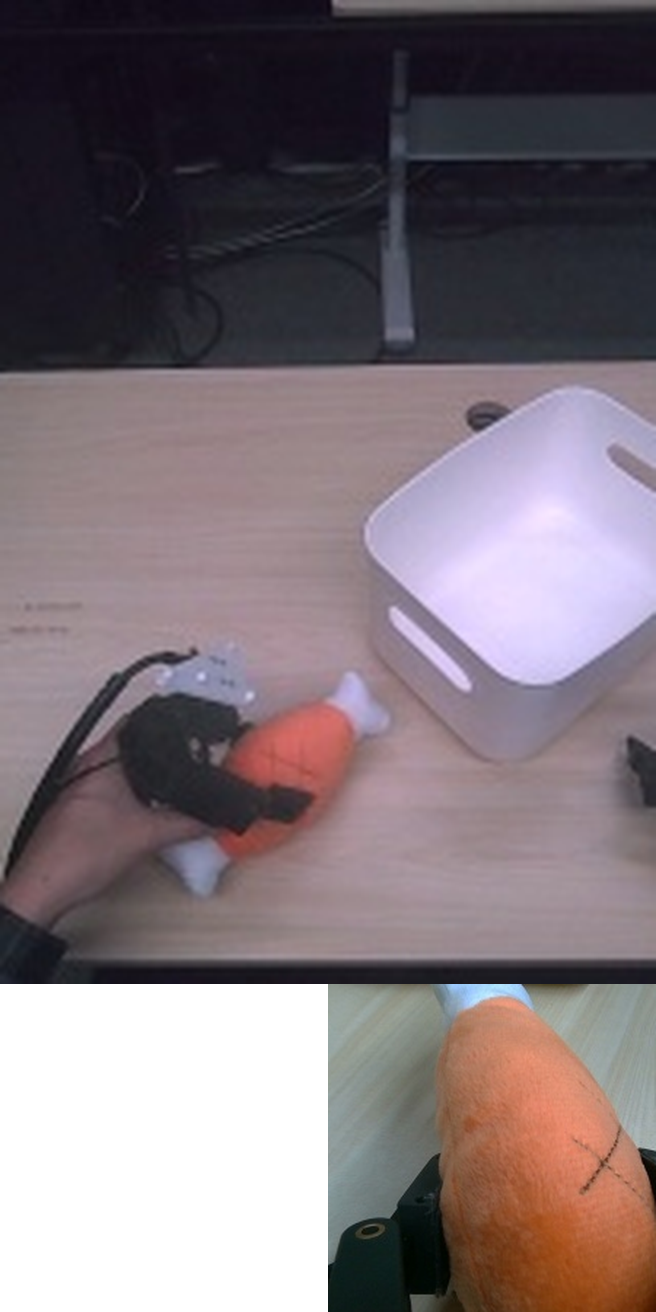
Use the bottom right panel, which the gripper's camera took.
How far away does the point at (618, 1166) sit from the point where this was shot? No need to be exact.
The camera is 0.07 m from the point at (618, 1166).
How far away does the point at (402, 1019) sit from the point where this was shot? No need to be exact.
The camera is 0.16 m from the point at (402, 1019).
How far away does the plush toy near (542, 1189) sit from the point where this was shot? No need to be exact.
The camera is 0.06 m from the plush toy near (542, 1189).
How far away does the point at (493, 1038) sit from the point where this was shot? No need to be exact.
The camera is 0.08 m from the point at (493, 1038).
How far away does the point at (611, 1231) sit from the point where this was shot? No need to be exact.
The camera is 0.06 m from the point at (611, 1231).
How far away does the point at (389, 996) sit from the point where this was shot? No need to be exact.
The camera is 0.17 m from the point at (389, 996).
